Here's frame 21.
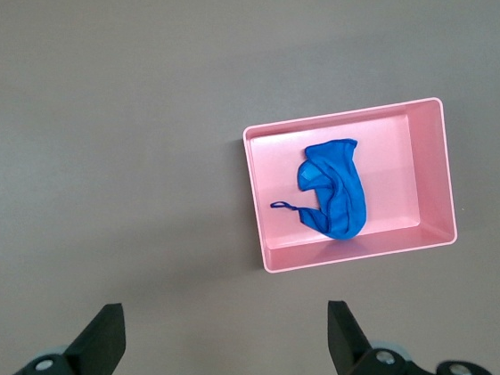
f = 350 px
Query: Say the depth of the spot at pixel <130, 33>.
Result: 62.4 centimeters
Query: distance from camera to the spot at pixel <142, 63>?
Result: 63.0 centimeters
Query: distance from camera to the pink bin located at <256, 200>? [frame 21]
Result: 57.9 centimeters
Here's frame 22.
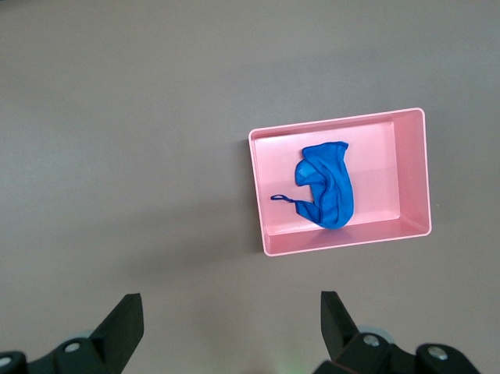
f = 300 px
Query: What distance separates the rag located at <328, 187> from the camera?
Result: 62.9 centimeters
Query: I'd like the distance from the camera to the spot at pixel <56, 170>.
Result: 65.5 centimeters
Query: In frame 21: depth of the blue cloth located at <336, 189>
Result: 62.6 centimeters
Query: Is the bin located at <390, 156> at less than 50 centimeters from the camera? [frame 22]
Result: no
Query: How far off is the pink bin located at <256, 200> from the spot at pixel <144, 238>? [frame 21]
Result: 24.1 centimeters
